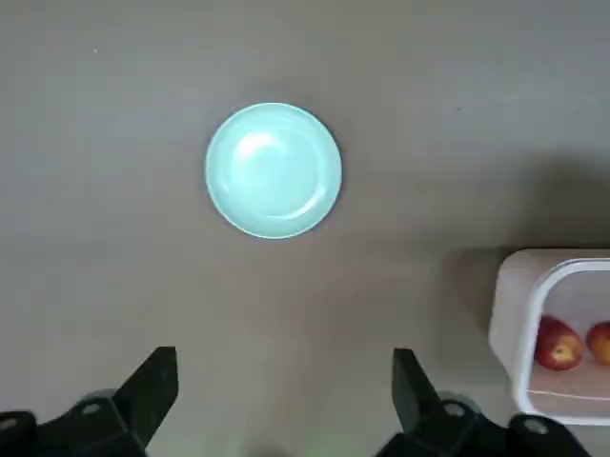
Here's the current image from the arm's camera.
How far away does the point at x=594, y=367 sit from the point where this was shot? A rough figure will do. about 61 cm
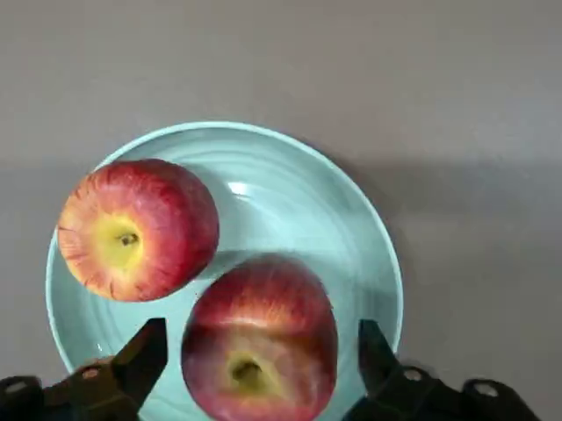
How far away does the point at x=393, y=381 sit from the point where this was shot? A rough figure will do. about 9 cm
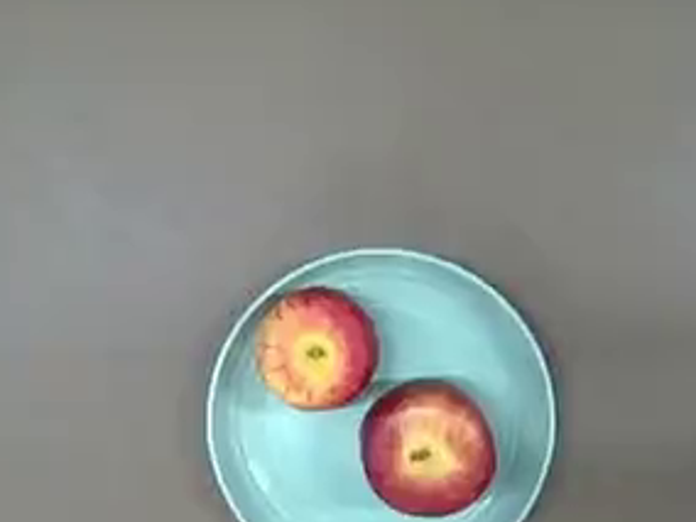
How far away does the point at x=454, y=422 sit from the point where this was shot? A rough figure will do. about 50 cm
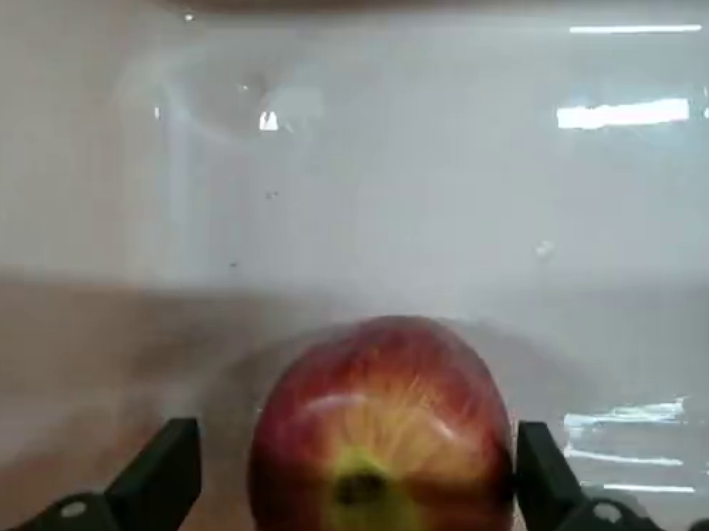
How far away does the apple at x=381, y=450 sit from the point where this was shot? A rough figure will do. about 13 cm
